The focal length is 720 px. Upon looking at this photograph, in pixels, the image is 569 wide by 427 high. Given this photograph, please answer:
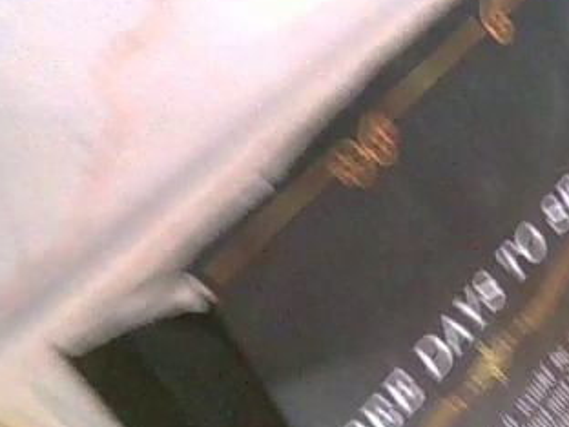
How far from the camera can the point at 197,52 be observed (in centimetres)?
11.1

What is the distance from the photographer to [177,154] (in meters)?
0.11

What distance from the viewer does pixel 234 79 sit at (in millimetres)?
114

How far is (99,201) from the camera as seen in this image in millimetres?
106

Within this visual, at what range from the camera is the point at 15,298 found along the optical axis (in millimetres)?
101

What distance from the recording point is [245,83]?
11.5cm

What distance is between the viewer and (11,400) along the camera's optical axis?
95mm

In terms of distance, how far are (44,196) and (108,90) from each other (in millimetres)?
18

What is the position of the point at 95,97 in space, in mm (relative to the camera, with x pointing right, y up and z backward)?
(-27, 17, -104)

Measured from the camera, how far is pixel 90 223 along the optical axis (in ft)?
0.34

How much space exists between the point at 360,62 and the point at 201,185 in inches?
1.37

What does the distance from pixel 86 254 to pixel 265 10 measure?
0.05m

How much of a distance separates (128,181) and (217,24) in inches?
1.10

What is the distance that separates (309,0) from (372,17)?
1.3 cm

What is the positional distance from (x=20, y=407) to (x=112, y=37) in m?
0.05

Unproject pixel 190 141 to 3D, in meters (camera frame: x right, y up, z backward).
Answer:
(-0.015, 0.011, -0.112)

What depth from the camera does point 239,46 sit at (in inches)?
4.50

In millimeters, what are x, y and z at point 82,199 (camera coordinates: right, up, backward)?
(-29, 2, -104)
